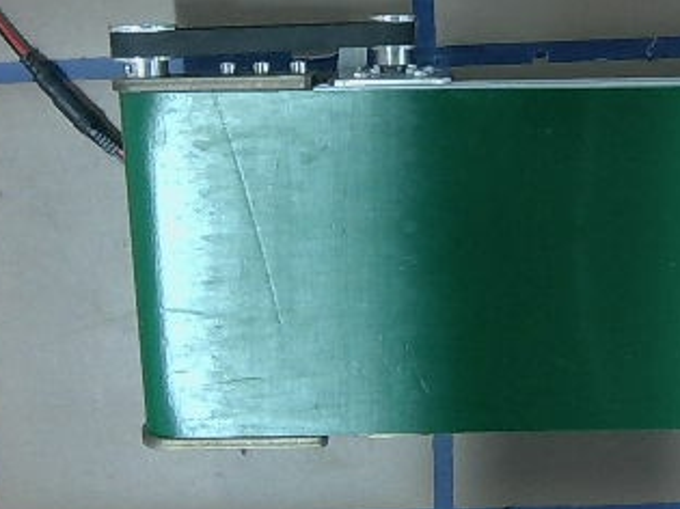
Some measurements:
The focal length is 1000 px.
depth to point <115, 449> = 53.0 centimeters
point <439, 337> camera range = 42.0 centimeters
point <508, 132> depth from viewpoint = 39.5 centimeters
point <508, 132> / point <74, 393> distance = 26.6 centimeters
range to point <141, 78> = 40.2 centimeters
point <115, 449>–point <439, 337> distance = 20.1 centimeters
